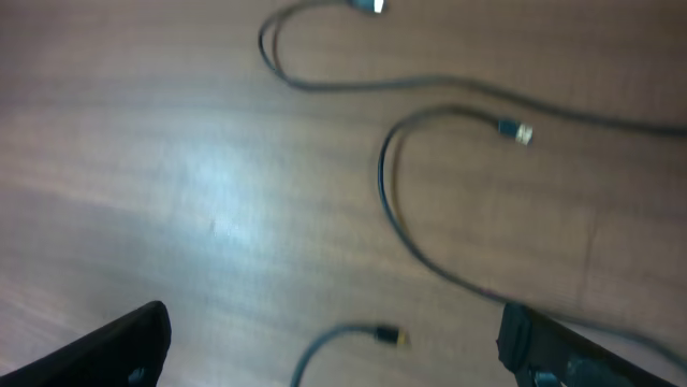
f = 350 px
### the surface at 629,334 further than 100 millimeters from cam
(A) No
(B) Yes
(B) Yes

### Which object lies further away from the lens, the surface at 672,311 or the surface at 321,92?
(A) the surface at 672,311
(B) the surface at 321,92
(B) the surface at 321,92

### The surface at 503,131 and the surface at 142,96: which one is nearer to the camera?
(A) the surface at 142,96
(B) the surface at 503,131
(B) the surface at 503,131

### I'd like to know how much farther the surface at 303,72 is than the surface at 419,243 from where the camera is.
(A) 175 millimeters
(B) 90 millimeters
(B) 90 millimeters

